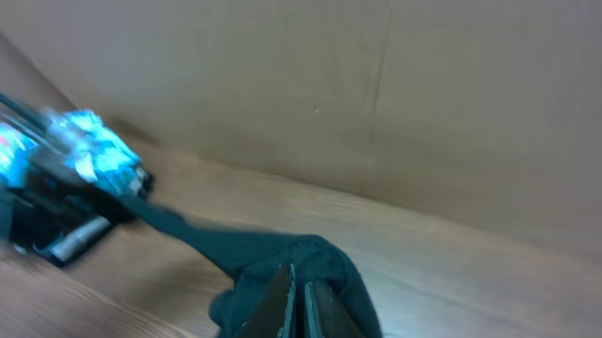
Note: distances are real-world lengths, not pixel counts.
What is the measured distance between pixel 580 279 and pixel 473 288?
189 mm

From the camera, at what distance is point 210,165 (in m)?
0.788

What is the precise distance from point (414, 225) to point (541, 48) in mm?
394

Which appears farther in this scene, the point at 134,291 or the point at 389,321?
the point at 134,291

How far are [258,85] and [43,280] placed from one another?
1.939 ft

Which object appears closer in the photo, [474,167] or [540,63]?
[540,63]

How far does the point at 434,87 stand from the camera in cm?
42.2

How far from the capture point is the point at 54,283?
23.97 inches

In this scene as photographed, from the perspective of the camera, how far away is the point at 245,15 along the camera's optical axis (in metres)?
0.435

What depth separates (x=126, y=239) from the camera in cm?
66.5

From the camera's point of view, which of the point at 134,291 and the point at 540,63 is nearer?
the point at 540,63

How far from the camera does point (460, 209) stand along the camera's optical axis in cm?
60.3

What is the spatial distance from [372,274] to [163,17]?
0.577 meters

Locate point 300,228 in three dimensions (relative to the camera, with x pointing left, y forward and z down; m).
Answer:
(0.002, 0.654, 0.128)

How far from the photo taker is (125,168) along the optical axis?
657mm

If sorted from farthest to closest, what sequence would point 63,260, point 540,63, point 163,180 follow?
point 163,180 > point 63,260 > point 540,63

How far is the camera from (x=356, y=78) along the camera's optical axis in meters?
0.454

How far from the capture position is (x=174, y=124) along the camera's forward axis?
73.9 centimetres

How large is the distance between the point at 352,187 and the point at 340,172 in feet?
0.175

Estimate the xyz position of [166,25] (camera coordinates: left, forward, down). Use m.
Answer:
(0.222, 0.502, -0.237)

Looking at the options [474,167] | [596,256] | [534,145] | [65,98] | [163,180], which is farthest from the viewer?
[65,98]

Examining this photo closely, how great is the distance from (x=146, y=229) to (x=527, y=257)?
30.67 inches

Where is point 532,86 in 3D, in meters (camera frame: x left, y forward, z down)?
(-0.284, 0.374, -0.101)
